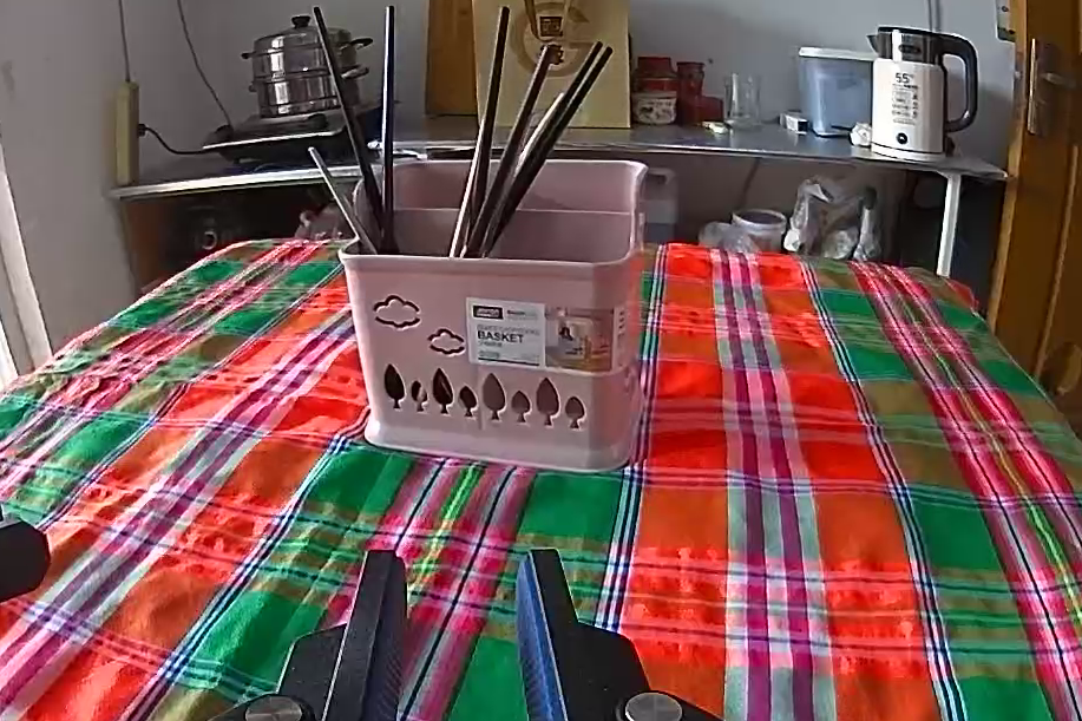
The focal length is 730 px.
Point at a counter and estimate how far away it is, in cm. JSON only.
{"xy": [696, 143], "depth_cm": 121.3}
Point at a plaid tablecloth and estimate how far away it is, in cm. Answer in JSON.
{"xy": [874, 567], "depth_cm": 27.1}
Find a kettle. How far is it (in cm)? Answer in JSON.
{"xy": [916, 91], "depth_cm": 99.4}
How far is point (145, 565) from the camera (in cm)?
31.7
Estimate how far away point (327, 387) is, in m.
0.465
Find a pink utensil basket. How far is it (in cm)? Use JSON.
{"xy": [503, 356], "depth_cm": 35.5}
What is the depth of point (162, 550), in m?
0.328
